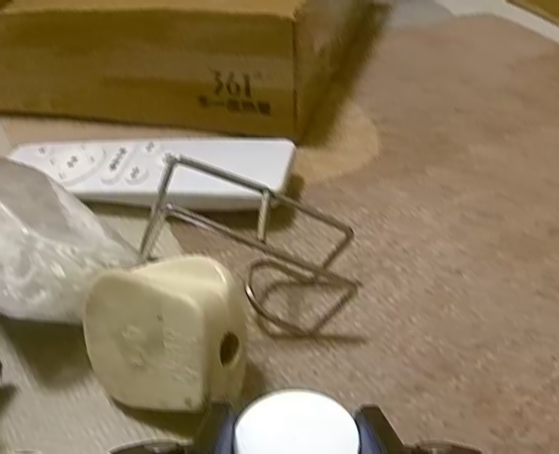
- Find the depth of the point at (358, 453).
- about 122 mm
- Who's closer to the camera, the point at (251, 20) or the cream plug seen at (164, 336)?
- the cream plug seen at (164, 336)
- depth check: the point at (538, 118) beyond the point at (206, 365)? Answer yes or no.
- yes
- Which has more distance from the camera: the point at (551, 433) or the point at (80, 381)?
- the point at (80, 381)
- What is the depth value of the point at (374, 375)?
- about 198 mm
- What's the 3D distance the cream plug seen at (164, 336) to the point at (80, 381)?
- about 51 mm
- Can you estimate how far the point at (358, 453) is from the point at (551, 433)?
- about 89 mm
